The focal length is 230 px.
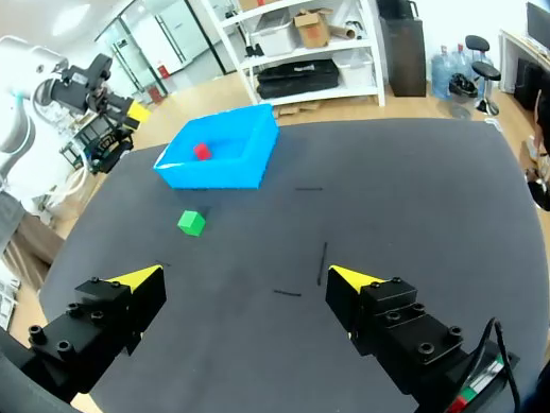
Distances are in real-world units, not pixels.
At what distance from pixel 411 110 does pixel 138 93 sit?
4.43 meters

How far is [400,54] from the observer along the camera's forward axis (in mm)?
1251

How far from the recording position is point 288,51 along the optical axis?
53.50 inches

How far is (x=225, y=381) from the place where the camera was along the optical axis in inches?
8.09

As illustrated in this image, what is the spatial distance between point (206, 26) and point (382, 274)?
4.00 m

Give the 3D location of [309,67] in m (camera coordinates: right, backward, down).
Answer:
(0.323, -1.651, -1.182)

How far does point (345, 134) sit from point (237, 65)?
5.374 ft

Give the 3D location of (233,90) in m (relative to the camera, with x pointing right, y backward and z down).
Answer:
(-0.523, -2.614, -1.504)

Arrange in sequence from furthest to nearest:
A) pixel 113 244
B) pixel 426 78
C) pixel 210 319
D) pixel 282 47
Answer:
pixel 426 78 → pixel 282 47 → pixel 113 244 → pixel 210 319

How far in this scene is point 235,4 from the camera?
123.6 centimetres

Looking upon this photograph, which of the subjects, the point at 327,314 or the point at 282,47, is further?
the point at 282,47

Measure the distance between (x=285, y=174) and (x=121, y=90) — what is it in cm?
449.7

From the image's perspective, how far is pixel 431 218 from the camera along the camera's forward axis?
9.87 inches

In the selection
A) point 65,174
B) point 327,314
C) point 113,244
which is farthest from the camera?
point 65,174

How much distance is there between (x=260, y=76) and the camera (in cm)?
175.0

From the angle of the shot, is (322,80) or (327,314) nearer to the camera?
(327,314)

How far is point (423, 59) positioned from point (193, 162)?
1906mm

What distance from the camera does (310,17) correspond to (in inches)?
42.07

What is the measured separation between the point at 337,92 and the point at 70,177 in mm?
3819

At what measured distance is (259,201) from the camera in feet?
1.21

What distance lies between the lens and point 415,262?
22.8 cm

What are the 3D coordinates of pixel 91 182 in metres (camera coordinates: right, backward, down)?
(-2.661, -2.475, -0.317)

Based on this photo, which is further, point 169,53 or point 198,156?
point 169,53
